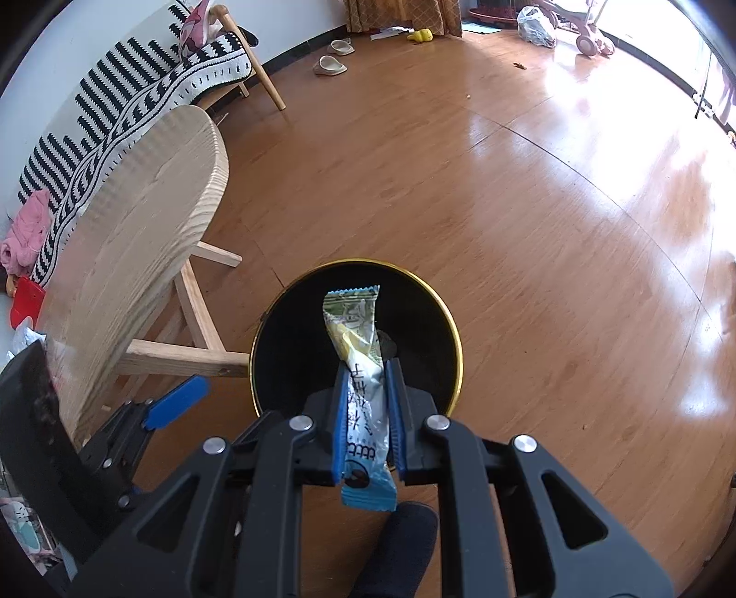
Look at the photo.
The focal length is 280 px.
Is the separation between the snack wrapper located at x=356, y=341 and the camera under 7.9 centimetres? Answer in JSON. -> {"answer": false}
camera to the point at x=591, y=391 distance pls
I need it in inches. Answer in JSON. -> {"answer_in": 16.0}
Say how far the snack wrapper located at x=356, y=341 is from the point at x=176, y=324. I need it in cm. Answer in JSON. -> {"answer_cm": 46.1}
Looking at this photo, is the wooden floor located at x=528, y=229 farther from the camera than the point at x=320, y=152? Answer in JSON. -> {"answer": false}
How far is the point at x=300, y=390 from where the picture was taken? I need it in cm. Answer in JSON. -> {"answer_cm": 39.6}
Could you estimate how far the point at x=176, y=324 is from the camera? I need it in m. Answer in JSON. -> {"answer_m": 0.430}
